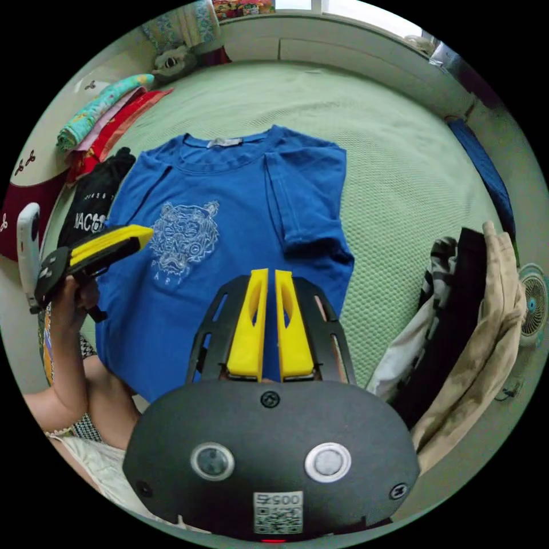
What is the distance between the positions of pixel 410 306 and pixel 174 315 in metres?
0.364

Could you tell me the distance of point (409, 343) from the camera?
0.165 m

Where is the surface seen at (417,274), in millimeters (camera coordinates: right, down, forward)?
(226, -6, 197)

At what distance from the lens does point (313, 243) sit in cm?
20.1

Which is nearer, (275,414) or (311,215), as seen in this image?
(275,414)

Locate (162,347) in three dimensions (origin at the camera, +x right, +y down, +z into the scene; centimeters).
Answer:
(-18.8, 11.5, 20.8)

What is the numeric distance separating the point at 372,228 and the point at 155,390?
0.466 metres

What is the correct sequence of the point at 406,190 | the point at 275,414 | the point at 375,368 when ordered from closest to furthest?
1. the point at 275,414
2. the point at 375,368
3. the point at 406,190

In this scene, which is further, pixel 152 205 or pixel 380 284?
pixel 152 205

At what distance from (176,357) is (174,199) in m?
0.276

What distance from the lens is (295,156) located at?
9.20 inches

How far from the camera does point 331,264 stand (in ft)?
0.665

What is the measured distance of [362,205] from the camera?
0.721ft

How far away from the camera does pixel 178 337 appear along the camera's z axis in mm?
210

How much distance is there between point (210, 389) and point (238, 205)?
24.3 cm

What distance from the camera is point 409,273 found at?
19.8 centimetres

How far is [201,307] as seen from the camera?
0.214 metres

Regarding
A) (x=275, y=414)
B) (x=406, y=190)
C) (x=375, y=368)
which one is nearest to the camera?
(x=275, y=414)

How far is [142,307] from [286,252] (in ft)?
0.863

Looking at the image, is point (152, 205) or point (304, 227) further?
point (152, 205)

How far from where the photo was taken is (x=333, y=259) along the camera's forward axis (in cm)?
20.2

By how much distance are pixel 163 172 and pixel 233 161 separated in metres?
0.163

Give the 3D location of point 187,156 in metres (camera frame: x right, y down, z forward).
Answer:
(-0.190, -0.259, 0.252)
